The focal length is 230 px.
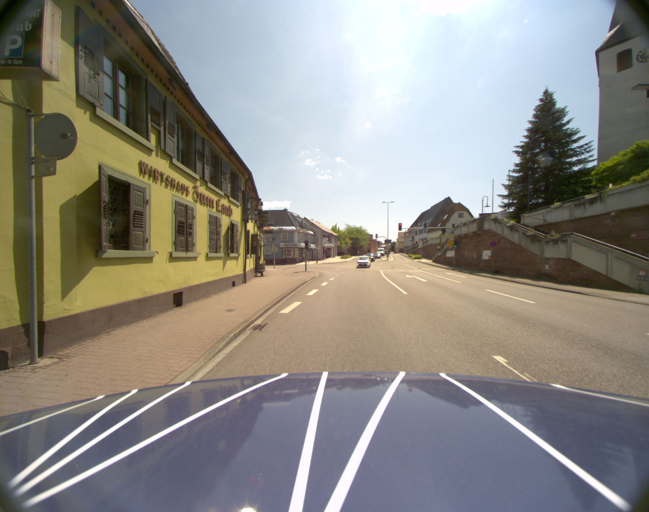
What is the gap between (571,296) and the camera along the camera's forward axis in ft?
32.9

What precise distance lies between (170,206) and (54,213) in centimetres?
280

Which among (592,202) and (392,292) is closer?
(392,292)

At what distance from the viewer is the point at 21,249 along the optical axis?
9.76ft

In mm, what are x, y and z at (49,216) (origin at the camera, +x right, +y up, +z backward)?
(-3938, 603, -3254)

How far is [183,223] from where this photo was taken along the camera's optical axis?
6.47 m

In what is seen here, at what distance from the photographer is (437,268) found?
28.2 m

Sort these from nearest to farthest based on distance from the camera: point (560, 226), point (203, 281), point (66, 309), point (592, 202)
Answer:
point (66, 309)
point (203, 281)
point (592, 202)
point (560, 226)

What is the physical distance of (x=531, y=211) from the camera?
2322 cm

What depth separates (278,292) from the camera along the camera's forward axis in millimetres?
10120

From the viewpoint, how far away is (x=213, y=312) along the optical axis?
255 inches

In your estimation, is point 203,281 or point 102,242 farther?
point 203,281

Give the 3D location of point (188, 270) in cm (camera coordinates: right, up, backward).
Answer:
(-412, -37, -682)

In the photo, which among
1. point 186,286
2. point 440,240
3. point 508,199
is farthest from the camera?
point 440,240

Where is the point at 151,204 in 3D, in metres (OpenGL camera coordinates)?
(-4.06, 1.25, -5.30)

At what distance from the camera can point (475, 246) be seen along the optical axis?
24967mm

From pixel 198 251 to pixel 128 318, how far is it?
10.4 feet

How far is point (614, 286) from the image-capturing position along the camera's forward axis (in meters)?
10.5

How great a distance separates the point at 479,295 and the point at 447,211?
61153mm

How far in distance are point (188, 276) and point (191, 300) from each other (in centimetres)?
76

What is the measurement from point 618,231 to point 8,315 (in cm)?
2308

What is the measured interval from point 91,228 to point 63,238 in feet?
1.72

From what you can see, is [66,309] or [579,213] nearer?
[66,309]
